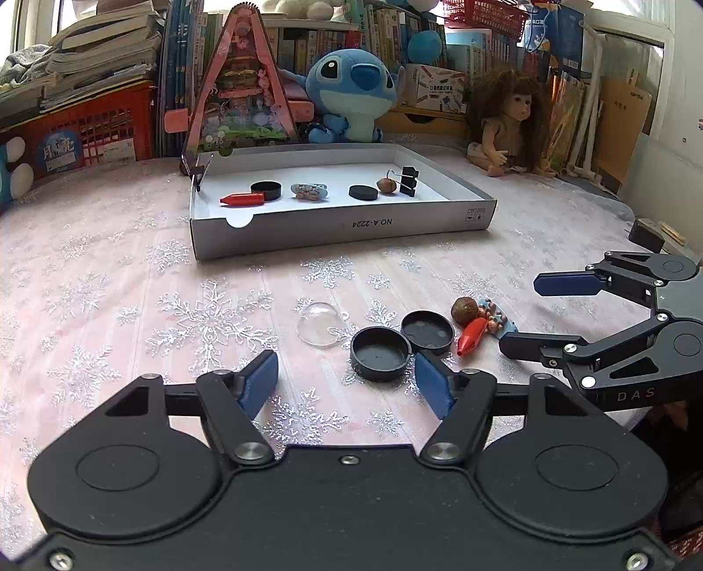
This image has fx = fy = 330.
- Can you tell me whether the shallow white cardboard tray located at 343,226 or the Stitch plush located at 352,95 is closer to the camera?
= shallow white cardboard tray
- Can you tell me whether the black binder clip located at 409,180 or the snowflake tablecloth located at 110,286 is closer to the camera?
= snowflake tablecloth
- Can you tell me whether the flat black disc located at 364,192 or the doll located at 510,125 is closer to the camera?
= flat black disc
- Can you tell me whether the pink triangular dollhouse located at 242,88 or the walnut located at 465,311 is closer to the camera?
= walnut
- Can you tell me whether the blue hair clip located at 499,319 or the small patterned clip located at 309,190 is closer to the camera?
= blue hair clip
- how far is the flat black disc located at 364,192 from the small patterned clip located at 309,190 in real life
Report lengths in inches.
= 2.5
